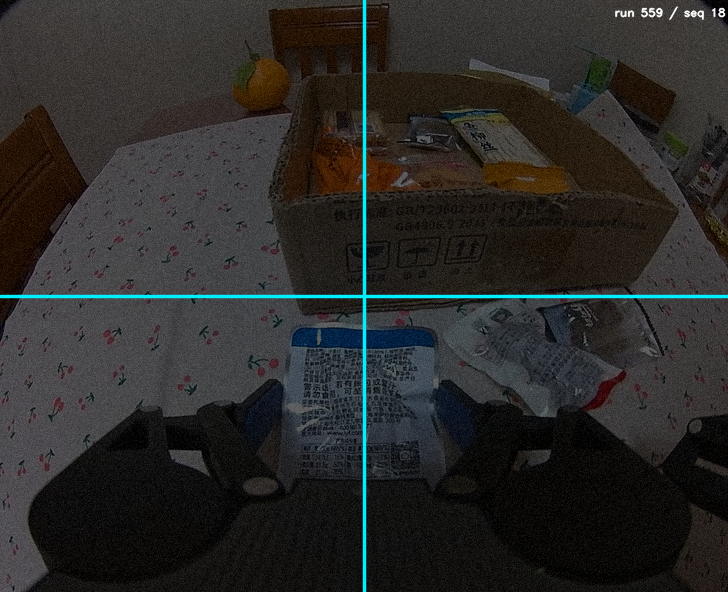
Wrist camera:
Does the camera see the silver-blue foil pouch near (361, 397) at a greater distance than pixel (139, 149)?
no

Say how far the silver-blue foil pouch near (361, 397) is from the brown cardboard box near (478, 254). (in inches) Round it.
4in

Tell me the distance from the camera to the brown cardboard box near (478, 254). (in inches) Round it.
6in

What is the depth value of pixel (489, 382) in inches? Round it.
6in

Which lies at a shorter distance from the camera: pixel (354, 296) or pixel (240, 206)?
pixel (354, 296)

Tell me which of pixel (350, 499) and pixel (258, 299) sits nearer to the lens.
pixel (350, 499)

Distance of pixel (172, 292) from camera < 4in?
no

